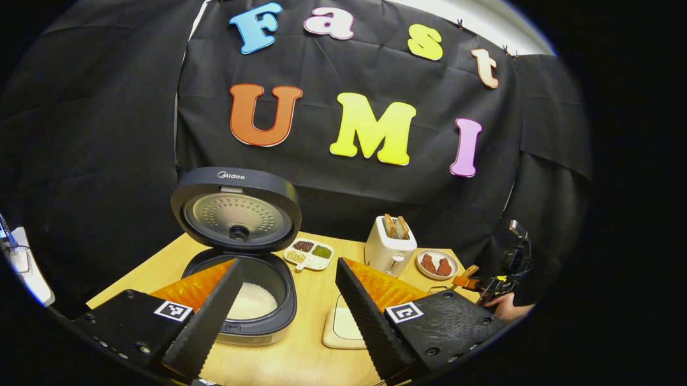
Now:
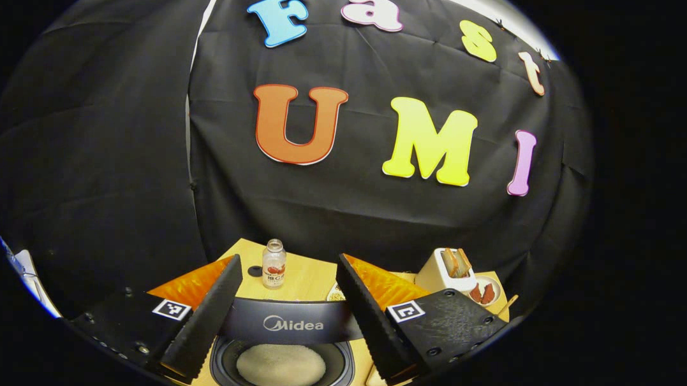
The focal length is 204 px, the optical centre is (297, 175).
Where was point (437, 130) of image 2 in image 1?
[377, 118]
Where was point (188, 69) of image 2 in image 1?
[178, 70]
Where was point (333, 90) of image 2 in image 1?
[291, 88]
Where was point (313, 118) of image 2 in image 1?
[275, 110]
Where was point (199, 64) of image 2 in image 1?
[188, 66]
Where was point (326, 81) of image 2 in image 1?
[286, 81]
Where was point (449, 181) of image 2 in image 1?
[389, 160]
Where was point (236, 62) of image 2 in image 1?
[217, 65]
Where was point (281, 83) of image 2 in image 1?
[251, 82]
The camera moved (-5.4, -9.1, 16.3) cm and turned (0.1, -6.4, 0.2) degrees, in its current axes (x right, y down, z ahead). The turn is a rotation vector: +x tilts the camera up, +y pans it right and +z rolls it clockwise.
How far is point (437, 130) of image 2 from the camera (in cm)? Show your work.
Match in image 1: (377, 118)
Lens distortion: too large to triangulate
Depth: about 52.4 cm
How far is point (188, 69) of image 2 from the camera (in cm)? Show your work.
Match in image 1: (178, 70)
Lens distortion: too large to triangulate
Depth: about 58.6 cm
